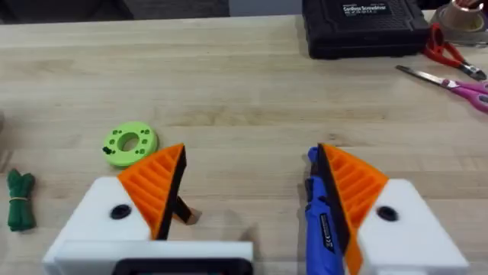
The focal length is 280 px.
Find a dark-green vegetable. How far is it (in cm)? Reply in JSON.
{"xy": [18, 200], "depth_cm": 43.2}
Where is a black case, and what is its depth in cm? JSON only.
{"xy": [366, 22], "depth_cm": 54.6}
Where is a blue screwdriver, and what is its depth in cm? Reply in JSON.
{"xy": [320, 221], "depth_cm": 37.2}
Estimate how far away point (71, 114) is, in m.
0.543
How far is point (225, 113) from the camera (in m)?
0.525
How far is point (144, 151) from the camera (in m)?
0.475
